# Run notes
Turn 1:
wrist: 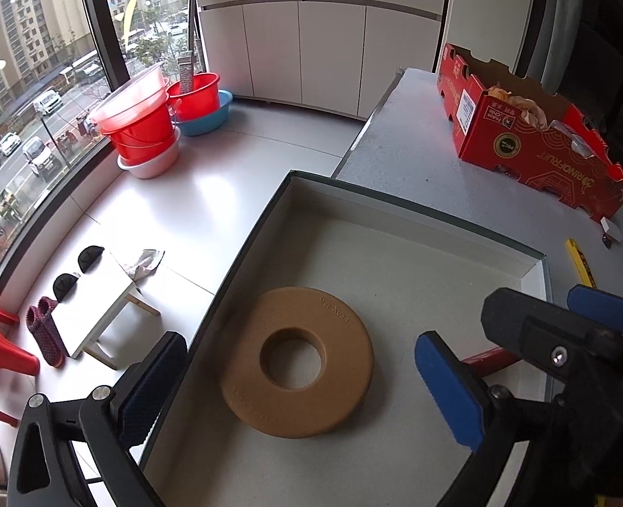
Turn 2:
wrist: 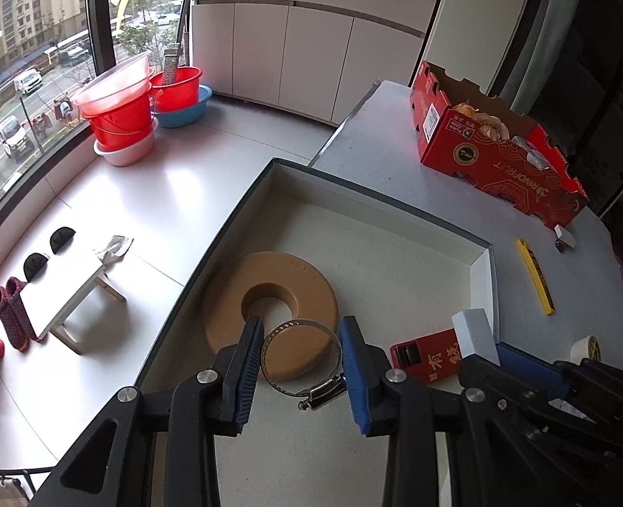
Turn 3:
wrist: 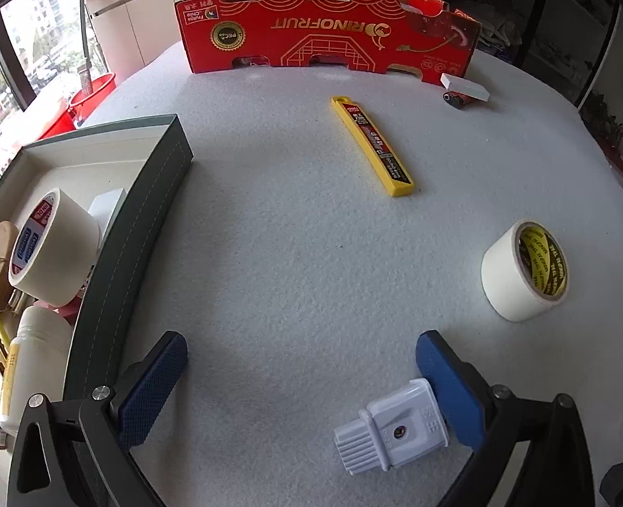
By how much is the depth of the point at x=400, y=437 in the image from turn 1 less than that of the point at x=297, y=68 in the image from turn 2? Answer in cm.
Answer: 91.5 centimeters
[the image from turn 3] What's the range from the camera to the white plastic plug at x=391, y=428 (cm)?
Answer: 8.5 centimeters
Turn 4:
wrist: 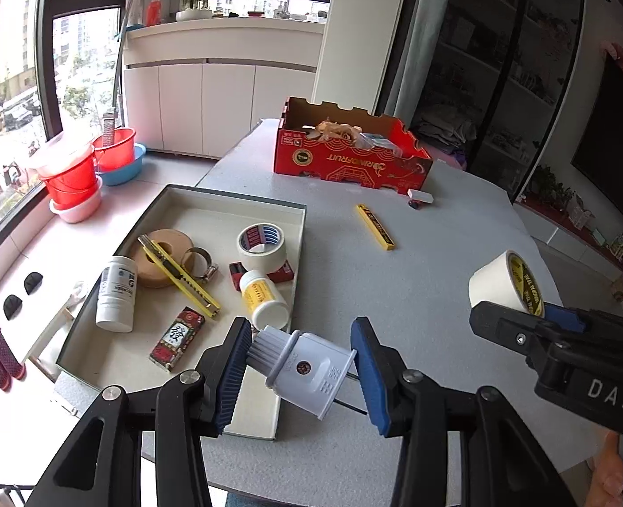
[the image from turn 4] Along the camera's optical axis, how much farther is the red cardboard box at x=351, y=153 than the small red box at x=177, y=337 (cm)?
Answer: 22.8 centimeters
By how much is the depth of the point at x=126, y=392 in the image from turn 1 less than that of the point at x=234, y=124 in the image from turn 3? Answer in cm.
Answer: 11.5 centimeters
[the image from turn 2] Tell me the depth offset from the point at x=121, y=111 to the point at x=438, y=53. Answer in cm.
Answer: -10.6 centimeters
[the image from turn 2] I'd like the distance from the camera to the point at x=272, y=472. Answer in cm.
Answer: 11.8 centimeters
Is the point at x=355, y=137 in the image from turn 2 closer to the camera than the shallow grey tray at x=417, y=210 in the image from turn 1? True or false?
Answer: false
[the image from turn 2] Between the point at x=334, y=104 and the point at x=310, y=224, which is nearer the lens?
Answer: the point at x=310, y=224
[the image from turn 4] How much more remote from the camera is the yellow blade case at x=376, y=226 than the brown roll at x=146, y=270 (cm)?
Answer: 14.9 centimeters
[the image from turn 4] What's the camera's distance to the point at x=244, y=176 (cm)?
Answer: 45.8 centimeters
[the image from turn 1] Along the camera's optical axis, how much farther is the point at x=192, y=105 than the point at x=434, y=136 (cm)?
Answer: 77.8 centimeters
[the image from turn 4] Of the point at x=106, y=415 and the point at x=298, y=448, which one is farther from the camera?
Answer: the point at x=298, y=448
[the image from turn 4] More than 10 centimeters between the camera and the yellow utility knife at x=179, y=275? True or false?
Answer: true
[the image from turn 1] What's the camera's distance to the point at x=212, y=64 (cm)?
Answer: 118.5 centimeters
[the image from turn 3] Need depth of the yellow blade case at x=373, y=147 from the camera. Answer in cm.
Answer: 15.5 centimeters
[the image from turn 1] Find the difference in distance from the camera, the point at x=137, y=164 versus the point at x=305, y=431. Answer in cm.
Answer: 84.6 centimeters
